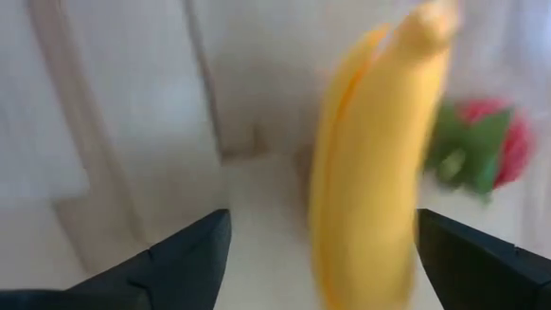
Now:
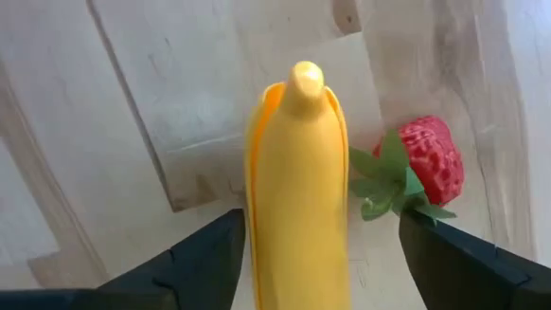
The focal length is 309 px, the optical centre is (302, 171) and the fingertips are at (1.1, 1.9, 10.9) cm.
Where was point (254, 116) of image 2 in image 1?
[351, 58]
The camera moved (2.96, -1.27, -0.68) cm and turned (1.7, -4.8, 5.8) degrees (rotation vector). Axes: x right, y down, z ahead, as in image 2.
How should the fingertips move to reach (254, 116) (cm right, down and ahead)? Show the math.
Match in image 1: (351, 58)
Lens distortion: small
With the camera's turn undone = (351, 58) rotated by (-1.7, 4.8, -5.8) degrees = (366, 61)
Parallax in x = 366 − 254 = 112 px
Pixels from centre = 366 − 302 = 64 px
Depth = (focal length × move right − pixels from centre × move ahead) / parallax = (309 × 2.96 − 64 × (-0.68)) / 112 = (914.64 − (-43.52)) / 112 = 958.16 / 112 = 8.6 cm
Right of the camera = (x − centre x) × depth / focal length = (254 − 302) × 8.6 / 309 = -1.3 cm
Down from the camera = (y − centre y) × depth / focal length = (116 − 171) × 8.6 / 309 = -1.5 cm
Offset = (right, down, depth) − fingertips = (-1.3, -1.5, 8.6) − (1.1, 1.9, 10.9) = (-2.4, -3.4, -2.3) cm
If I closed now, would that point be between the fingertips? no
